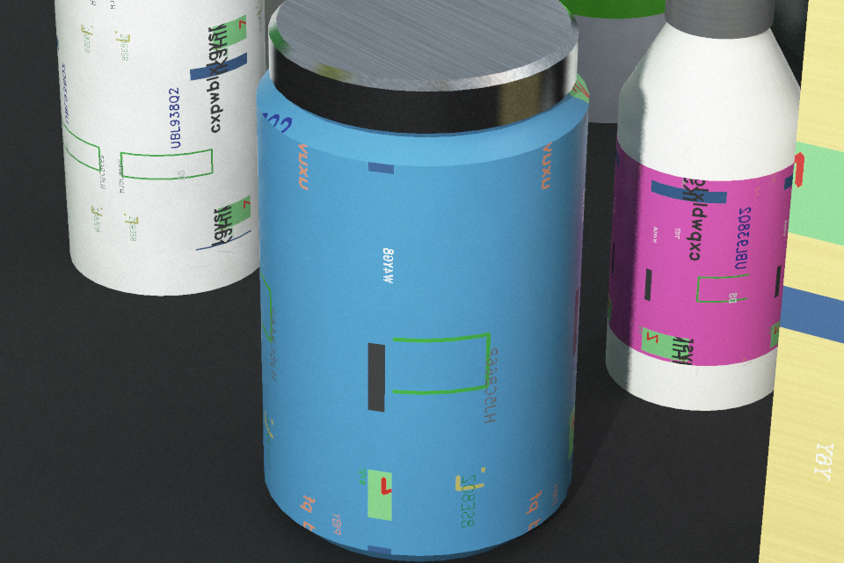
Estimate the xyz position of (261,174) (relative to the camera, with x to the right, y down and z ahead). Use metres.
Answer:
(-0.040, -0.027, 0.653)

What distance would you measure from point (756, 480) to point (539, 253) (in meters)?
0.115

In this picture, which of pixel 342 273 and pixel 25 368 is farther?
pixel 25 368

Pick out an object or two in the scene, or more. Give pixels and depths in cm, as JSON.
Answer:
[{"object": "bottle", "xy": [702, 208], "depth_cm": 71.6}]

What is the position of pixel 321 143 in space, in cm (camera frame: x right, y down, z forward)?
(-2.4, -3.3, 62.5)

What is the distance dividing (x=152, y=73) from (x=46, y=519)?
14.7 cm

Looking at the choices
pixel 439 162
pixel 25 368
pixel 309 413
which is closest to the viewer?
pixel 439 162

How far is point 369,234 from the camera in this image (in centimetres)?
62.8

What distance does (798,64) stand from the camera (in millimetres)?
965

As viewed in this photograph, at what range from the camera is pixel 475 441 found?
25.87 inches

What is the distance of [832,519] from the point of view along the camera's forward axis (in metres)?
0.620

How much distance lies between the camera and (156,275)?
0.800 meters

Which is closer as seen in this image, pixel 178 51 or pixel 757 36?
pixel 757 36

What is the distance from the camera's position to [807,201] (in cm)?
58.6

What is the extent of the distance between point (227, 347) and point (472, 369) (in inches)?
5.81

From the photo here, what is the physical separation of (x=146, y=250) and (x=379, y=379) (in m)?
0.170

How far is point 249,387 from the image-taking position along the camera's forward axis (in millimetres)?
756

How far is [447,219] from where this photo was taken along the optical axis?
625 millimetres
